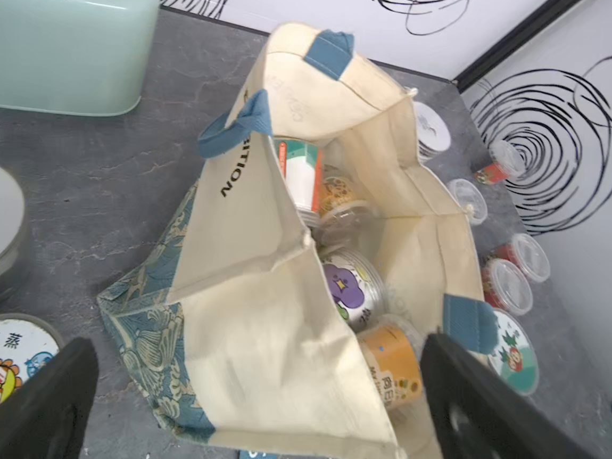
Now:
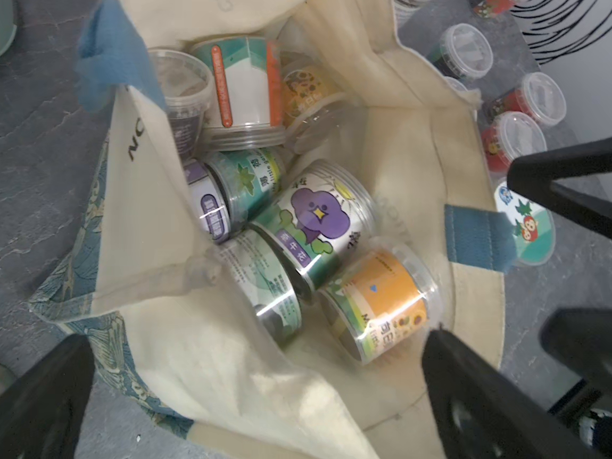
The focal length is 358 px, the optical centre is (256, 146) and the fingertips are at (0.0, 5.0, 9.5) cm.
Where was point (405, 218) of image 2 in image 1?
[409, 307]
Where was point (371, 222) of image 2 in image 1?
[381, 304]
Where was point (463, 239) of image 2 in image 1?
[456, 323]
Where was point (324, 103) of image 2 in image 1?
[352, 205]
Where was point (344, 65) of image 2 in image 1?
[372, 179]
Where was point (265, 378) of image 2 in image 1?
[313, 343]
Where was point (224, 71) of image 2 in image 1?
[286, 160]
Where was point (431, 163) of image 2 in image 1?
[434, 259]
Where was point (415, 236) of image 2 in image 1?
[417, 320]
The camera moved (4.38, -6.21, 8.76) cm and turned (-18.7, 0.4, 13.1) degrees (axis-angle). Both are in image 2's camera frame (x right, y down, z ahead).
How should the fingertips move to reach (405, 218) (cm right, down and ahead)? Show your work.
Match in image 1: (409, 307)
Lens distortion: small, but non-square pixels can throw off triangulation
Depth ≈ 28.6 cm
Right of the camera ≈ 11.9 cm
Down from the camera ≈ 5.4 cm
From the fingertips = (right, down, depth) - fingertips = (11.9, 5.4, 28.6) - (0.0, 5.0, 9.5) = (11.9, 0.4, 19.1) cm
Between the fingers? no
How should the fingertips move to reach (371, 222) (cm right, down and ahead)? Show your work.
Match in image 1: (381, 304)
Lens distortion: small, but non-square pixels can throw off triangulation
Depth ≈ 29.1 cm
Right of the camera ≈ 9.4 cm
Down from the camera ≈ 5.8 cm
From the fingertips = (right, down, depth) - fingertips = (9.4, 5.8, 29.1) - (0.0, 5.0, 9.5) = (9.4, 0.8, 19.6) cm
Between the fingers? no
